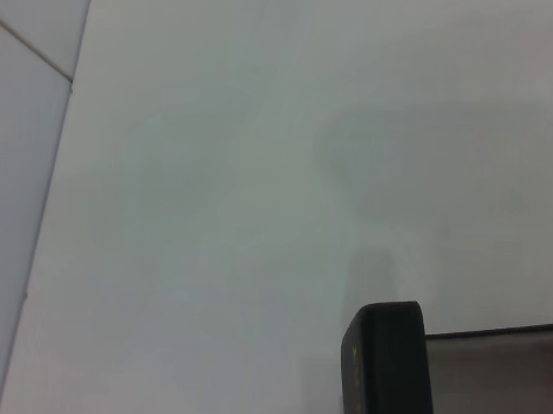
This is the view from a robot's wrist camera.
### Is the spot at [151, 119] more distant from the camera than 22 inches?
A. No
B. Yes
A

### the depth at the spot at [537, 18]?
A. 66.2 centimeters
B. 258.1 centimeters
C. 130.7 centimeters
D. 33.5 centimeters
D

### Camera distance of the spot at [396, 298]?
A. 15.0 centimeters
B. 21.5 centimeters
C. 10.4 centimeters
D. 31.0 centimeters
D

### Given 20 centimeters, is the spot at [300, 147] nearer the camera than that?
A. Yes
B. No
B

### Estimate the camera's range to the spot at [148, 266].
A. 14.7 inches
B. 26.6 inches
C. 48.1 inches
A

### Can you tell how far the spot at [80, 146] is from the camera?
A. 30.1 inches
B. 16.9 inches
B

